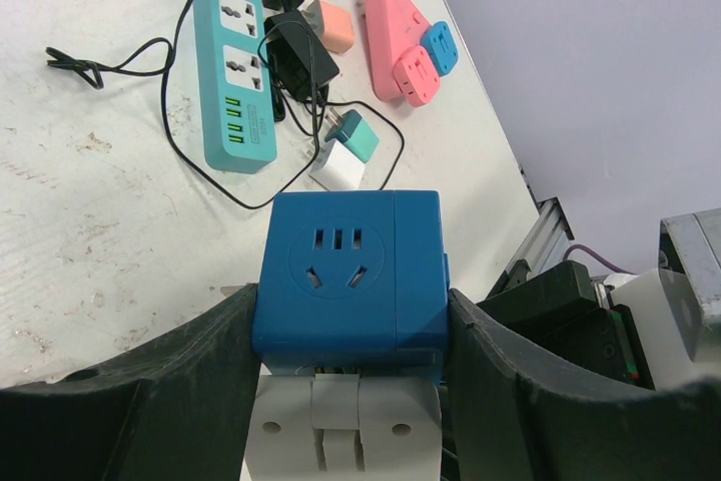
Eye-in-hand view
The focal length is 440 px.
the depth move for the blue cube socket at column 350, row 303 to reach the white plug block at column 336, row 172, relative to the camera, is farther
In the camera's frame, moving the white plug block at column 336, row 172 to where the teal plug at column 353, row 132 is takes 15 millimetres to the right, 44 millimetres up and 25 millimetres forward.
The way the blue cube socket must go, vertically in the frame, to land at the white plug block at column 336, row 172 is up.
